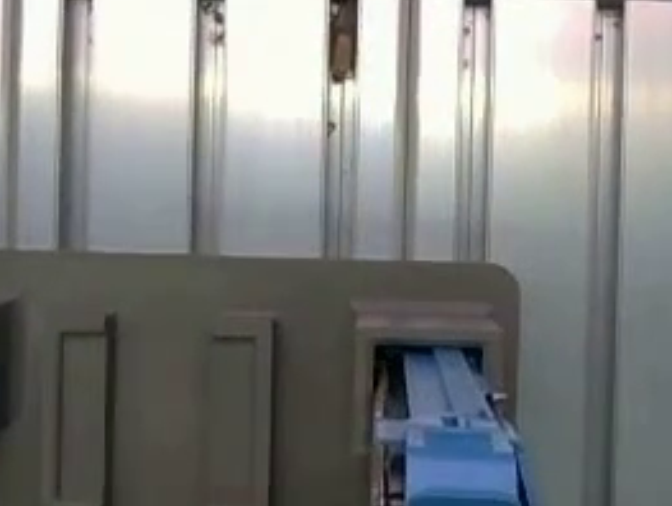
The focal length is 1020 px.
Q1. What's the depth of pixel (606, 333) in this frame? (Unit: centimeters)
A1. approx. 30.3 centimeters

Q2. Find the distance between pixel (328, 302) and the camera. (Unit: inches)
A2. approx. 11.7 inches

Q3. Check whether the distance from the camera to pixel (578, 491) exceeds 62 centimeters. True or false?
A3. false

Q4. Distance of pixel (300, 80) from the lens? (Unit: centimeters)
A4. approx. 30.3 centimeters

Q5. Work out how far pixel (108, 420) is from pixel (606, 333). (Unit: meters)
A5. approx. 0.149 meters

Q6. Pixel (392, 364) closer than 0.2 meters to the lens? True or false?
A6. false

